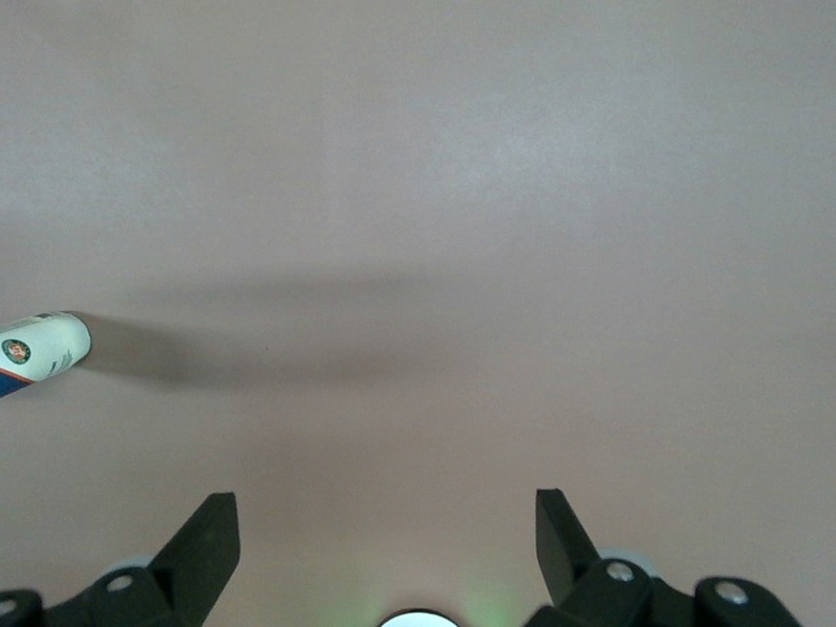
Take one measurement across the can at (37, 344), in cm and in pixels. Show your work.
Physical span ≈ 7.1 cm
Endpoints: (27, 318), (49, 376)
Span in pixels = √((49 - 27)² + (376 - 318)²) = 62 px
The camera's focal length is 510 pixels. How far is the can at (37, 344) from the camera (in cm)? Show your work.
Depth = focal length · physical span / span in pixels = 510 · 7.1 / 62 = 58.4 cm
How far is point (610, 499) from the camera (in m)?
0.654
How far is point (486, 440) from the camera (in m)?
0.643
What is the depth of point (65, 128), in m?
0.583
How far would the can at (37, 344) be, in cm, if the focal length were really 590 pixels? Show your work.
Depth = focal length · physical span / span in pixels = 590 · 7.1 / 62 = 67.6 cm
